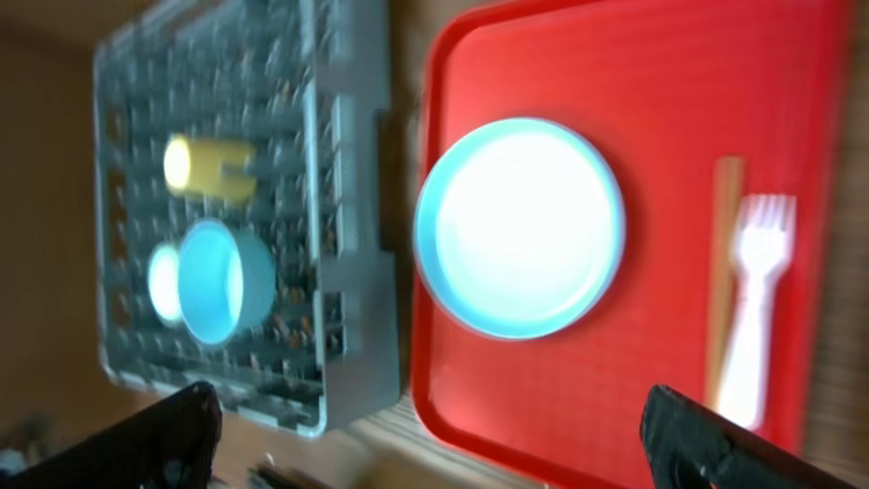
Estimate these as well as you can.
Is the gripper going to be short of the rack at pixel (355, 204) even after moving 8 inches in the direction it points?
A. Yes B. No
A.

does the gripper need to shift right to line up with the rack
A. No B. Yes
A.

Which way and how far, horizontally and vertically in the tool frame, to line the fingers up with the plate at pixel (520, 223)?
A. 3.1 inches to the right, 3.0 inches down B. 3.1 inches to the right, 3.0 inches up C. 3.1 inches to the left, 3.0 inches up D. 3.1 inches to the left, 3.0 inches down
A.

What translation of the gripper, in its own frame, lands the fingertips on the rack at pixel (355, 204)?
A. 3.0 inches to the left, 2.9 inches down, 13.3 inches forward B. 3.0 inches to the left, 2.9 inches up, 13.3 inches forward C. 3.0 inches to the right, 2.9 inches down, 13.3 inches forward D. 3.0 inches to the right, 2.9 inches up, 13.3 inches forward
A.

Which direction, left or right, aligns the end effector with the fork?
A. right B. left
A.

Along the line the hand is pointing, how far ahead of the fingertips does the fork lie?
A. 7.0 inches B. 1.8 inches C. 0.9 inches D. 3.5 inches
A.

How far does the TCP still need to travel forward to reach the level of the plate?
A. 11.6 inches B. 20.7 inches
A.

